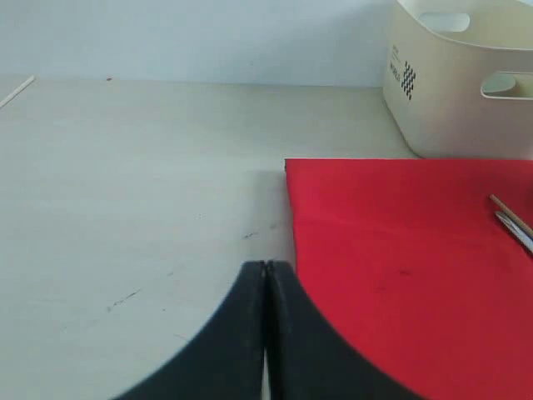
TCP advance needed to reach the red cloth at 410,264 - 19.6 cm
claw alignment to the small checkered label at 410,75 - Right: 17.4 cm, up: 1.7 cm
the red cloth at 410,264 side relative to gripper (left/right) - Right
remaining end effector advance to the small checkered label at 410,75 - 41.2 cm
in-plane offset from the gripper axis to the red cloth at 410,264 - Right: 11.9 cm, down: 11.3 cm
